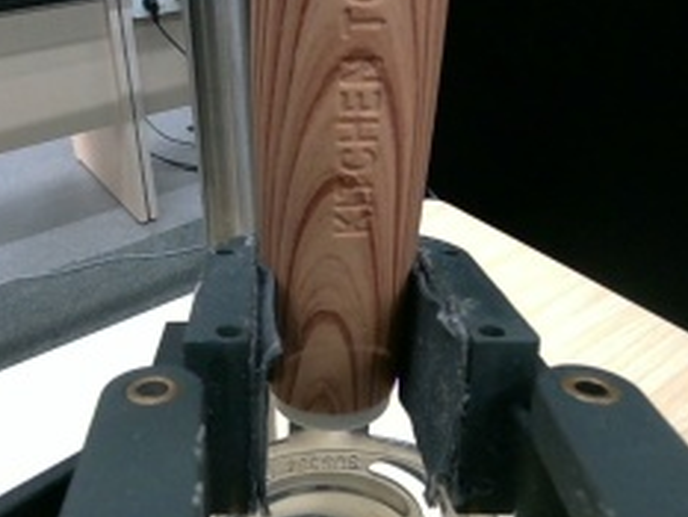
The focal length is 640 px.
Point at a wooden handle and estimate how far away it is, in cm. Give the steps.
Pixel: (349, 140)
Edges: (255, 153), (429, 153)
Apparent span = 429 - 255 = 174 px
Real span ≈ 2.4 cm
Distance = focal length * real span / apparent span = 640 * 2.4 / 174 = 8.8 cm
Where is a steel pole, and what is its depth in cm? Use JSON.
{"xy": [211, 66], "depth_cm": 15.8}
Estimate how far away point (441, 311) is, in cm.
8.6
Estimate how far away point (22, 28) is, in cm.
142.5
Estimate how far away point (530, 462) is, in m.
0.076
